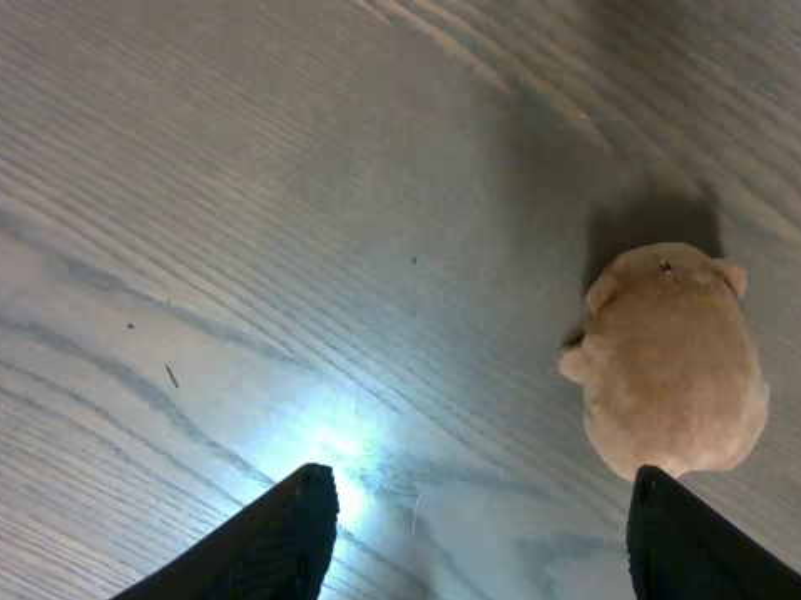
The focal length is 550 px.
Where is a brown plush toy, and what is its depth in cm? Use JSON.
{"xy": [661, 361], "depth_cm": 22.0}
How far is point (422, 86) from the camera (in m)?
0.29
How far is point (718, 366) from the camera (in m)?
0.22
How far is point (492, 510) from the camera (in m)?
0.30
